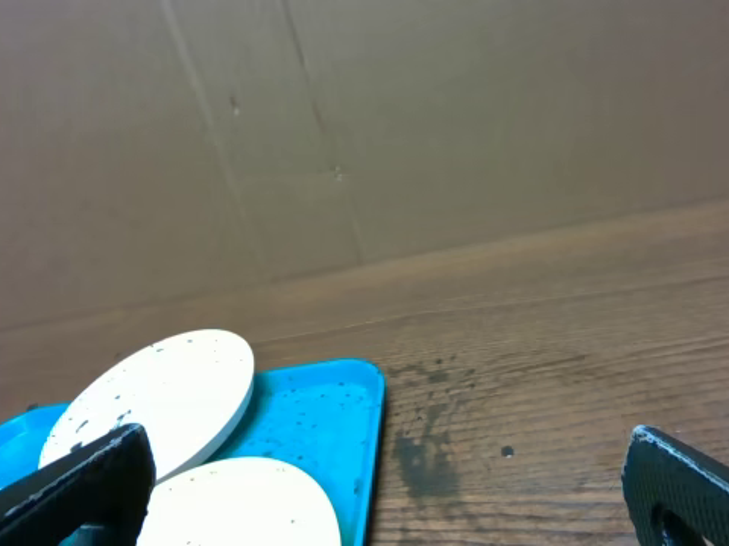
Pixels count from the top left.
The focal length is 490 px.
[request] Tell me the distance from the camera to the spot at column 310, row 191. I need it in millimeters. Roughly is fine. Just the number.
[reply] 615
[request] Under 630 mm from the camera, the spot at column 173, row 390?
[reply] Yes
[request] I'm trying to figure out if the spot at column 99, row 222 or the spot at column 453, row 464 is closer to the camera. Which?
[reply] spot at column 453, row 464
